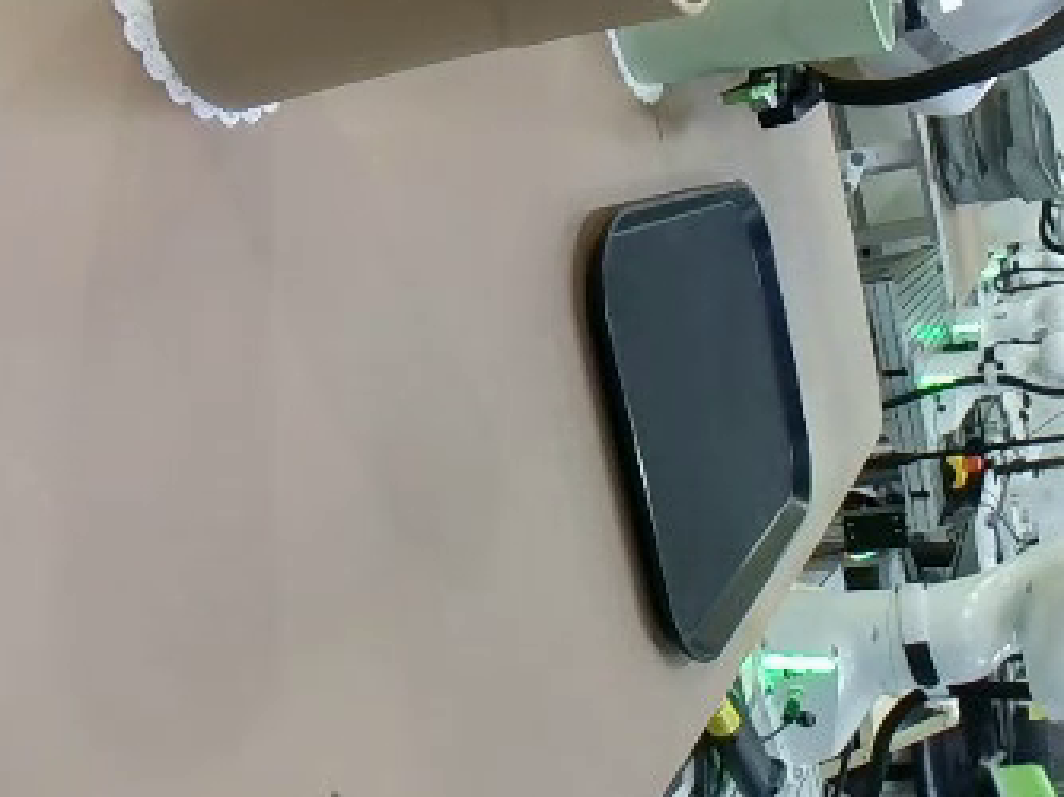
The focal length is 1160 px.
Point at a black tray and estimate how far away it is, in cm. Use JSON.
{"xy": [683, 275], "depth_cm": 71.8}
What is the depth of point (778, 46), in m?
0.672
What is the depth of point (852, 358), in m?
1.176
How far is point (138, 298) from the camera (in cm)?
30.3
